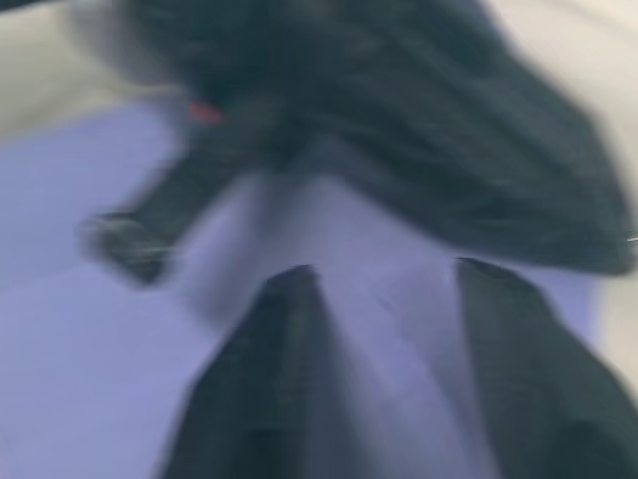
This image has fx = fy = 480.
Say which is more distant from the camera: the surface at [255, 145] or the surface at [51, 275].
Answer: The surface at [51, 275]
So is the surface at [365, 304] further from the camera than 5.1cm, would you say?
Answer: Yes
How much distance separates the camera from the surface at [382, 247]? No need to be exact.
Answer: 10cm
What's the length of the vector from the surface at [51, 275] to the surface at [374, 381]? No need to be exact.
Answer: 8cm
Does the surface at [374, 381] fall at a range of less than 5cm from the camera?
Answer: No
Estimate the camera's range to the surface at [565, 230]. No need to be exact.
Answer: 8cm
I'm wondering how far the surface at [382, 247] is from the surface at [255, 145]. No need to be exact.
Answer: 3cm
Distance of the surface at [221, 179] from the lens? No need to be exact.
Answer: 8cm
